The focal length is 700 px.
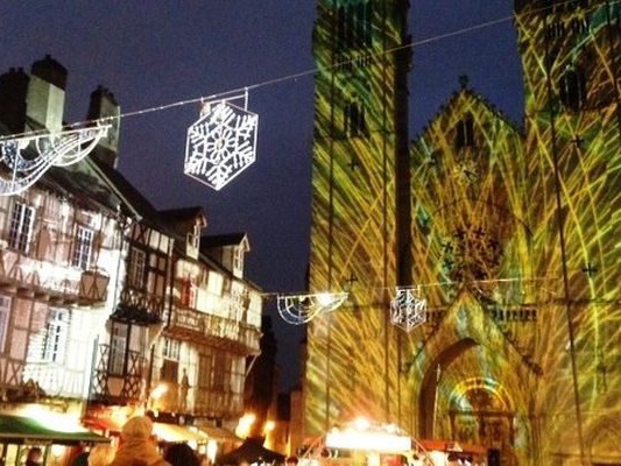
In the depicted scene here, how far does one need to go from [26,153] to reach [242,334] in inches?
469

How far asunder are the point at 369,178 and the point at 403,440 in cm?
1718

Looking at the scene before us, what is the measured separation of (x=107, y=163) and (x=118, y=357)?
9439 millimetres

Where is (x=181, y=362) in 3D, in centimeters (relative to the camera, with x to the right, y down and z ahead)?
(-454, 456, 2444)

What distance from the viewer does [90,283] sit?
18.8 meters

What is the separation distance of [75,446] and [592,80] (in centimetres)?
2067

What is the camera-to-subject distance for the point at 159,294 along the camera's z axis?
22.8 metres

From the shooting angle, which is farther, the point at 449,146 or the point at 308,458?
the point at 449,146

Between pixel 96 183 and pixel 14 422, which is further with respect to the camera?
pixel 96 183

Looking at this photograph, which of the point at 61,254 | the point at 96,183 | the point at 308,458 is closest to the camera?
the point at 308,458

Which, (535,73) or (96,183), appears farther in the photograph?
(535,73)

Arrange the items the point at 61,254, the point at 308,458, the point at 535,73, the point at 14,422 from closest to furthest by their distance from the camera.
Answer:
1. the point at 308,458
2. the point at 14,422
3. the point at 61,254
4. the point at 535,73

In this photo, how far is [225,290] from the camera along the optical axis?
1096 inches

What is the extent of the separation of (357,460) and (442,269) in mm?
10919

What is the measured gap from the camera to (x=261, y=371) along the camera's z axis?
36.6 m

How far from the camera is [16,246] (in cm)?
1692

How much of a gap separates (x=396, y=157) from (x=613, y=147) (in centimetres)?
796

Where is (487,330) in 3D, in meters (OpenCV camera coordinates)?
(6.24, 3.43, 24.58)

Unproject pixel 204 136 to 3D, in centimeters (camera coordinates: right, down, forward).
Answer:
(-156, -141, 1024)

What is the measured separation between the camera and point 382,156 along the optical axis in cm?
2737

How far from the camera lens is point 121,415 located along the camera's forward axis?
20283 millimetres

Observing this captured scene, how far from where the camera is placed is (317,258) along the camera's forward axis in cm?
2755

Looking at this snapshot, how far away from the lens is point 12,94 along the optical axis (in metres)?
21.5
